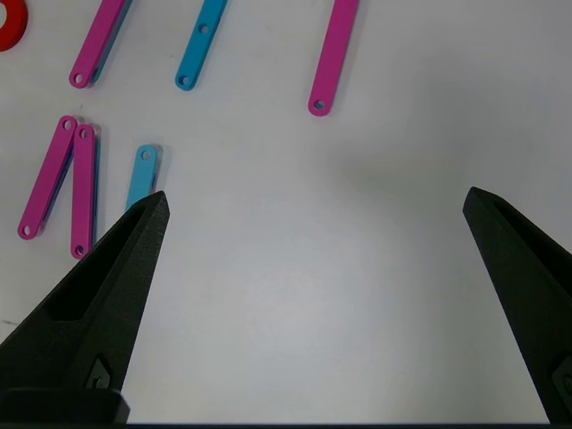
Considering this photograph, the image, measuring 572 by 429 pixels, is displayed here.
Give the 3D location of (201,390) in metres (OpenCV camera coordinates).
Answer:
(-0.078, 0.162, 0.354)

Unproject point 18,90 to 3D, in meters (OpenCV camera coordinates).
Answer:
(-0.275, -0.127, 0.397)

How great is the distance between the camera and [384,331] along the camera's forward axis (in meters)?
0.326

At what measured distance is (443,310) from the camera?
31.9cm

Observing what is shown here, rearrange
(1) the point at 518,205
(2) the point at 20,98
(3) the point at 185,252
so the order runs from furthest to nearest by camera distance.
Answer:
(2) the point at 20,98
(3) the point at 185,252
(1) the point at 518,205

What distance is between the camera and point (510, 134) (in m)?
0.316

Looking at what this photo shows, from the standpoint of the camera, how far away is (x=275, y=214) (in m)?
0.346

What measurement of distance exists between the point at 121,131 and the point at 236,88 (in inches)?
4.71

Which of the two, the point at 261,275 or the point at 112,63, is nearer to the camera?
the point at 261,275

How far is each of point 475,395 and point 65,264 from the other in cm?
39.4

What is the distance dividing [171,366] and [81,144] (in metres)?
0.226

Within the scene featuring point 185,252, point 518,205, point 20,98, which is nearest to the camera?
point 518,205

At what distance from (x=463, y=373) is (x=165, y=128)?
1.110 feet

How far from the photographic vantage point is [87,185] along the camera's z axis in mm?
369

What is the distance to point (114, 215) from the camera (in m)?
0.374

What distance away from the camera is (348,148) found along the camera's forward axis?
338mm

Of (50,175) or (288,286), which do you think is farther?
(50,175)

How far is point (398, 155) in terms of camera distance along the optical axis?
330 mm

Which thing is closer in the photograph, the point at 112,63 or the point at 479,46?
the point at 479,46

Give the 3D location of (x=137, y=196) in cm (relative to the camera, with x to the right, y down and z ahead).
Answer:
(-13.8, -1.7, 36.1)

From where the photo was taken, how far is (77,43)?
386 millimetres

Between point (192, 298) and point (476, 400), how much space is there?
257 millimetres

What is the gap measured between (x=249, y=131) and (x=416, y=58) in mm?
157
